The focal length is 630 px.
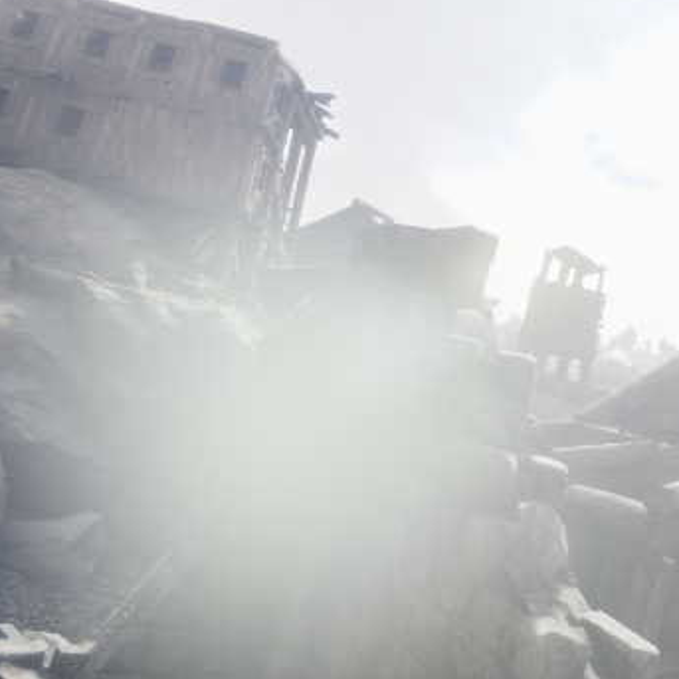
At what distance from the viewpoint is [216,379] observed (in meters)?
12.7

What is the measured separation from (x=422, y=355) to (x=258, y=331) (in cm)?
811

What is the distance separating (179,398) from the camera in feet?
42.8

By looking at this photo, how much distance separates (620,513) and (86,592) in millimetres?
8016

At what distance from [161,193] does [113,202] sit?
4.81 feet

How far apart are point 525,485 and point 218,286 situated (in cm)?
1526

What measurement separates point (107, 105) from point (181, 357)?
12.0 metres

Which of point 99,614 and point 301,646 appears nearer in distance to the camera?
point 301,646

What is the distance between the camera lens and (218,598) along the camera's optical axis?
6.55 meters

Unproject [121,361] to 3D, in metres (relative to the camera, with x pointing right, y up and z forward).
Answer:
(-4.06, -0.37, 13.37)

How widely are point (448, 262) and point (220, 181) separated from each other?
15291 mm

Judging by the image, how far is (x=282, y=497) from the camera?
6702 millimetres

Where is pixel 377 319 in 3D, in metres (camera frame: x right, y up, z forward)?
(0.43, 0.22, 6.61)

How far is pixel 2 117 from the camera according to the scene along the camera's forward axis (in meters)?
21.7

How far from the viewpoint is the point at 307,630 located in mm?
6508

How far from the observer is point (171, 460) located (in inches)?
504

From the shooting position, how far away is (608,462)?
9760 millimetres

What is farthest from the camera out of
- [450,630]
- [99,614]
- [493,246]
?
[99,614]

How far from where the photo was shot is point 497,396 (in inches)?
209

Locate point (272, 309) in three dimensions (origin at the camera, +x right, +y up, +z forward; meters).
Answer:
(-1.50, 0.76, 16.04)

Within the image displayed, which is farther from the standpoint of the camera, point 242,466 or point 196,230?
point 196,230

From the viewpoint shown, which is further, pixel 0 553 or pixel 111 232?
pixel 111 232

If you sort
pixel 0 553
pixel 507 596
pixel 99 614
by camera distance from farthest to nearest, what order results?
1. pixel 0 553
2. pixel 99 614
3. pixel 507 596
